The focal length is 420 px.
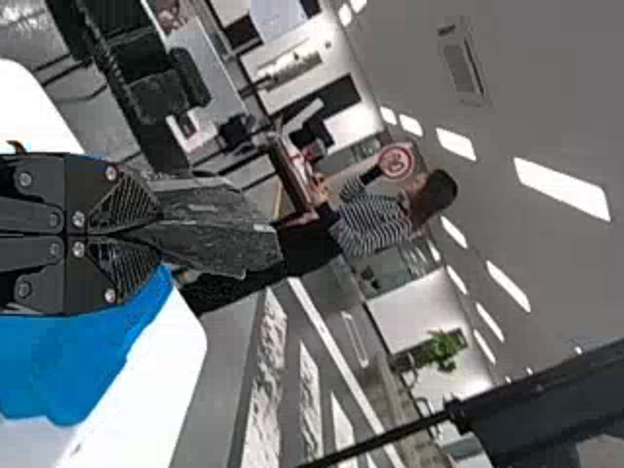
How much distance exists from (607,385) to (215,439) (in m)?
1.723

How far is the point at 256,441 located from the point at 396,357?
544.5 cm

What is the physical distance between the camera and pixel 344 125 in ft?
22.328

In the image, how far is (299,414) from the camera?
11.247 ft

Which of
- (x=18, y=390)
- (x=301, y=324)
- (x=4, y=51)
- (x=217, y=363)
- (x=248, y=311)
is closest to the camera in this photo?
(x=18, y=390)

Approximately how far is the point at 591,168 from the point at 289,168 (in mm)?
2334

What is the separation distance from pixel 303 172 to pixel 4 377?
66.68 inches

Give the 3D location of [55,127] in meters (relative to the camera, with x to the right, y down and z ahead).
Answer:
(-0.411, -0.171, 0.656)

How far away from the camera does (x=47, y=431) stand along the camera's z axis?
0.424 metres

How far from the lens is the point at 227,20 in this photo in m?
6.510

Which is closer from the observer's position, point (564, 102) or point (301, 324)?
point (564, 102)

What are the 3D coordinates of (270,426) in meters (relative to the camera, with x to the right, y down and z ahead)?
(-0.280, 1.271, 2.783)

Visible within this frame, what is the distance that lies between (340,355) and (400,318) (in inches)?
71.42

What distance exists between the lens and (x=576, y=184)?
3.177 metres

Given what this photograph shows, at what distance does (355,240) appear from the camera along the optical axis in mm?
1957

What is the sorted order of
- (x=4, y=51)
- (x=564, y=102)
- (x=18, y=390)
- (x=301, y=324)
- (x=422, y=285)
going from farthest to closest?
1. (x=422, y=285)
2. (x=301, y=324)
3. (x=564, y=102)
4. (x=4, y=51)
5. (x=18, y=390)

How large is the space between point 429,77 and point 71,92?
145.16 inches

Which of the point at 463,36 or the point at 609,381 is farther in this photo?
the point at 463,36

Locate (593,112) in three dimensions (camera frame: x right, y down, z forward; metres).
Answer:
(1.760, -0.764, 2.700)

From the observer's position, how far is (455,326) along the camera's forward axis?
24.397 feet

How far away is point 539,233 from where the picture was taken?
13.491 feet

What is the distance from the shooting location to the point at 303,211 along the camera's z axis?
189.1 cm

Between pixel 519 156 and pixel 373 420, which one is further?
pixel 373 420
